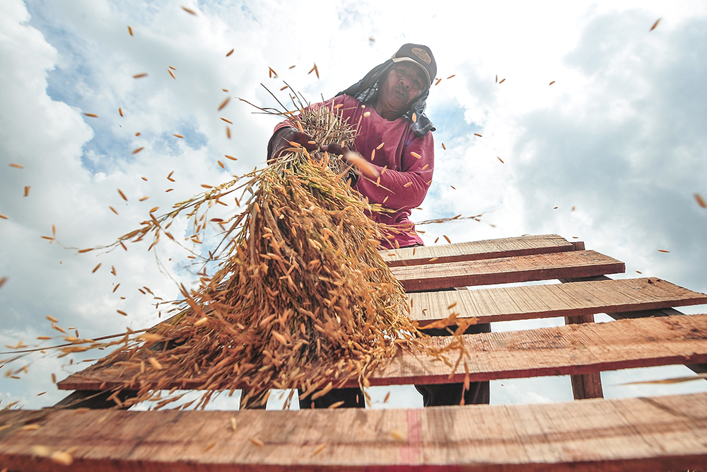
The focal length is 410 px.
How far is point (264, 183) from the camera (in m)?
0.77
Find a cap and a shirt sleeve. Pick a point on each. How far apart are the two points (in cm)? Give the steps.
Cap: at (418, 58), depth ≈ 175.7 cm
Shirt sleeve: at (403, 177), depth ≈ 148.6 cm
Gap in the image plane ≈ 56.5 cm
Depth gap = 175.7 - 148.6 = 27.1 cm
Total distance = √(gap in the image plane² + depth gap²) = √(56.5² + 27.1²) = 62.7 cm
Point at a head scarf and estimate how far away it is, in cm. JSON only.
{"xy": [372, 93], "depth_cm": 176.8}
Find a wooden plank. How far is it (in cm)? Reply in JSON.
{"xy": [507, 269], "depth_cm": 105.0}
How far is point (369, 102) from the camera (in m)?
1.77
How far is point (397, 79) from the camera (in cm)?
172.6
